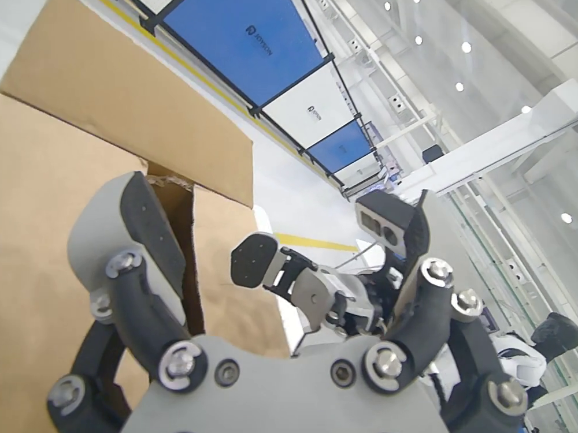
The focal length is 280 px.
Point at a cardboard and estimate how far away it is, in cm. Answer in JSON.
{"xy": [75, 67], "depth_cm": 21.9}
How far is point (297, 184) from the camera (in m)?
3.624
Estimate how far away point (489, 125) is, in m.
7.763
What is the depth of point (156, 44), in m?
2.050
